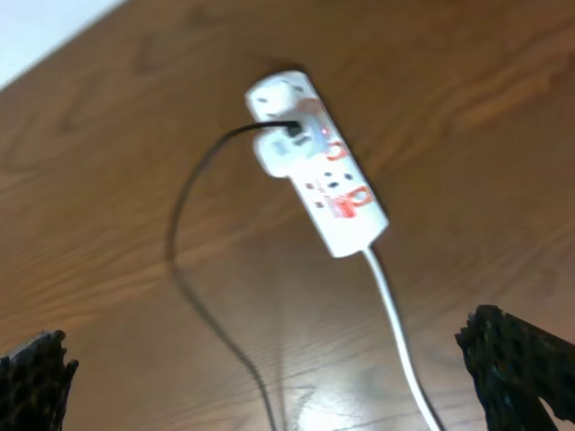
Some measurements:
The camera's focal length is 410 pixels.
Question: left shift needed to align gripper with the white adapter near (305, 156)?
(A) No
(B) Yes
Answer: (A) No

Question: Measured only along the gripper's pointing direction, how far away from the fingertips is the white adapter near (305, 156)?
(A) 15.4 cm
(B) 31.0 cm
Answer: (B) 31.0 cm

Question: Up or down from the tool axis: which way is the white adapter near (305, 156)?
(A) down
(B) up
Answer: (A) down

